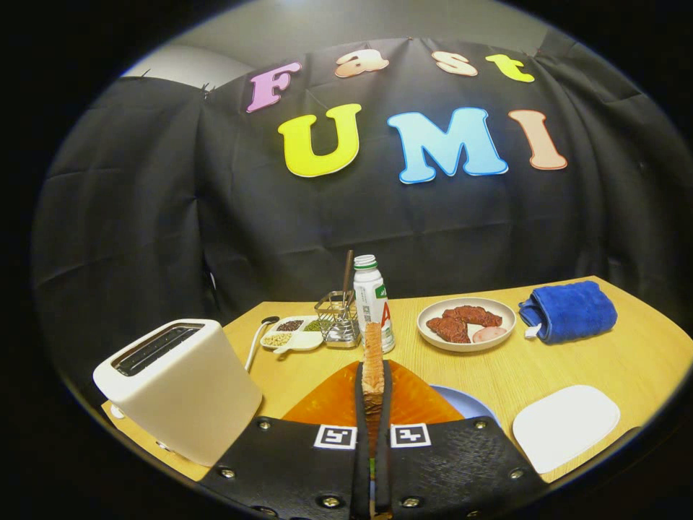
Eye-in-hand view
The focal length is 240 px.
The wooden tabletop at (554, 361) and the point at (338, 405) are 0.39 m apart.
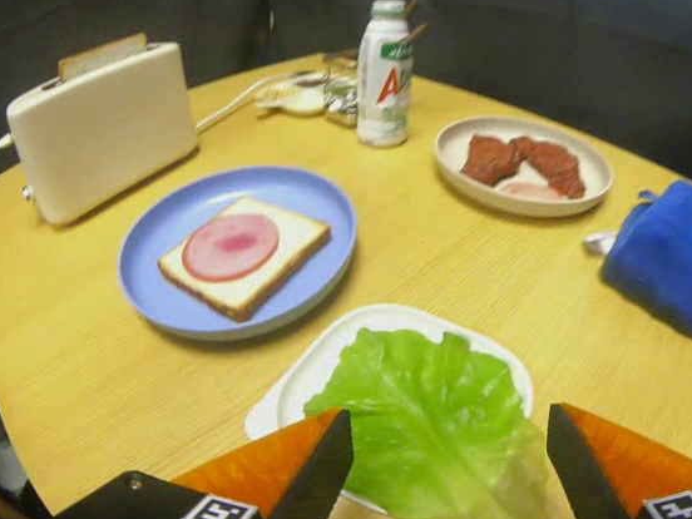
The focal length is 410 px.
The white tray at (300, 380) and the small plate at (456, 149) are 0.35 m apart.
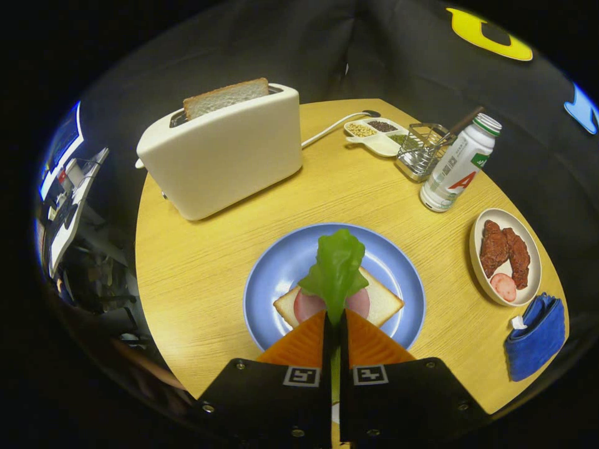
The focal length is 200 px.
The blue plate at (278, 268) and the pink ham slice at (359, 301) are 0.10 m apart.
